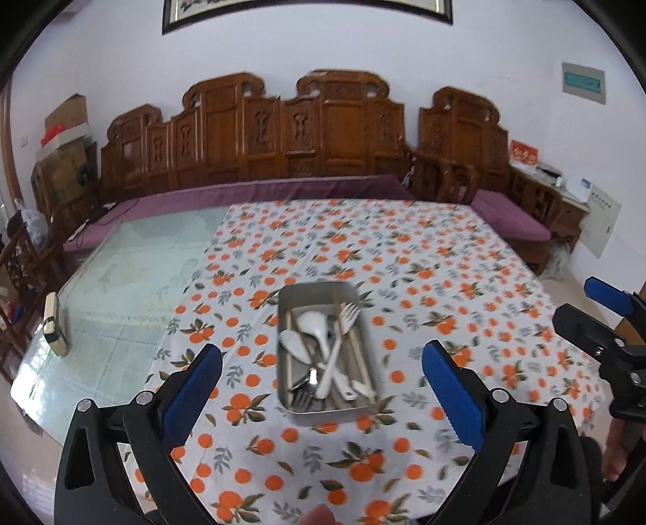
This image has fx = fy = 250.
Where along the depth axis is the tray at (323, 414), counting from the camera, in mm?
241 mm

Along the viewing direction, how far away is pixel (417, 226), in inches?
25.8 in

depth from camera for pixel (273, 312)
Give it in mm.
417 mm

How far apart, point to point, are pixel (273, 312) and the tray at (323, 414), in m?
0.214 m

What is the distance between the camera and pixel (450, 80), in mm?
1034 mm

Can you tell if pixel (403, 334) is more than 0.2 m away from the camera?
Yes

